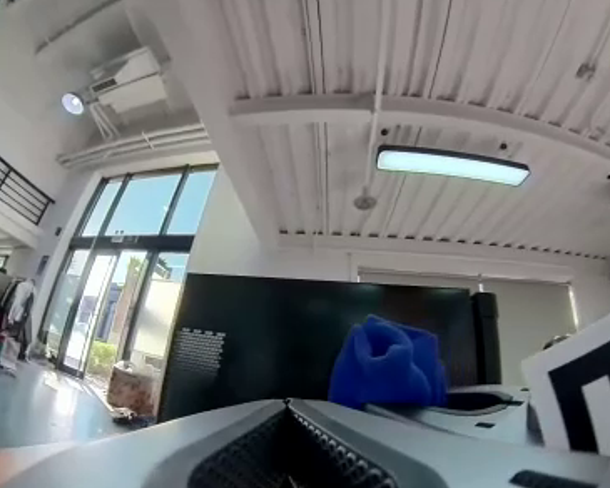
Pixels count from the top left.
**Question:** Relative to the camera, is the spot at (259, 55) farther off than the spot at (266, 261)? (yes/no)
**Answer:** no

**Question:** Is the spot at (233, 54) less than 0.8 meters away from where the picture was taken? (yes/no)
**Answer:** no

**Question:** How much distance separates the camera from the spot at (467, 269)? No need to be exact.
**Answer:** 3.3 meters

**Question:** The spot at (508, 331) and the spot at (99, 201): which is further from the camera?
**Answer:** the spot at (99, 201)

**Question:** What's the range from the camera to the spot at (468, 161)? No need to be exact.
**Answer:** 1.7 meters

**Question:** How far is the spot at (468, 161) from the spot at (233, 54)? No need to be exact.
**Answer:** 1.8 meters

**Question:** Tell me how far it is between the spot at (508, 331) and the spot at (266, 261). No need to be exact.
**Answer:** 3.7 meters

